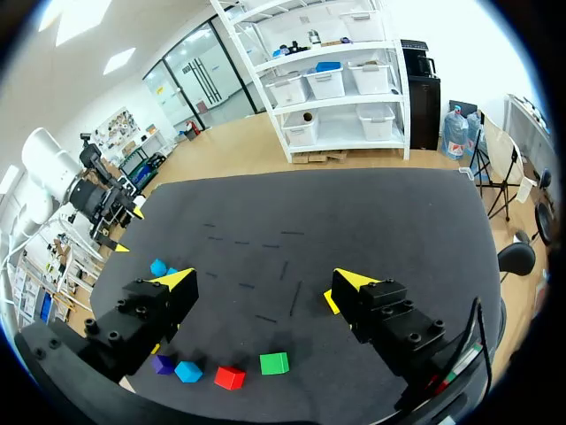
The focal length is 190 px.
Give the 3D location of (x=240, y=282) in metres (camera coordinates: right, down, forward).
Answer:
(-0.055, 0.136, 0.310)

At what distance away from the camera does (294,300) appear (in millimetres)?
255

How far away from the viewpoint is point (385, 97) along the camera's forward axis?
97.4 cm

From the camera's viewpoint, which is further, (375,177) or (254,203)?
(254,203)

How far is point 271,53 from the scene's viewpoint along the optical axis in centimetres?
148.3

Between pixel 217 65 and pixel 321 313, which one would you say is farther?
pixel 217 65

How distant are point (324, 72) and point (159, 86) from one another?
14.871 feet

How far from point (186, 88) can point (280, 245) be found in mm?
4588

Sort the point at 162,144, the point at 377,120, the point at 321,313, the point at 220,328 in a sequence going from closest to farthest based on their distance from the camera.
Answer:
the point at 321,313 < the point at 220,328 < the point at 377,120 < the point at 162,144

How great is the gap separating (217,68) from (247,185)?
146.02 inches

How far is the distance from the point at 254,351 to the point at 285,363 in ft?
0.192

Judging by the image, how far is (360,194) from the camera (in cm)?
33.9

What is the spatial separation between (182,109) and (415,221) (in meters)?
5.010

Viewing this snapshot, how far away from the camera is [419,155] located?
3.991ft

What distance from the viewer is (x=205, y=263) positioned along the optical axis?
1.218 ft

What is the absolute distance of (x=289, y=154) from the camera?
5.795 feet

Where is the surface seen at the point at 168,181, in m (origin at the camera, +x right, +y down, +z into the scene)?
(-1.815, -0.448, 2.949)

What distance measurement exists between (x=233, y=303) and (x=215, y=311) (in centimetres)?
3.9

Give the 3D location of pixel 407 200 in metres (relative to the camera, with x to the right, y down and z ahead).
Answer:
(0.256, -0.011, 0.282)

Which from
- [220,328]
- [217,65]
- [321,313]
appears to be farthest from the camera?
[217,65]

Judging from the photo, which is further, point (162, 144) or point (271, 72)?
point (162, 144)

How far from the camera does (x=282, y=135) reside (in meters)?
1.625

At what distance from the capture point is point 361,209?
316 mm
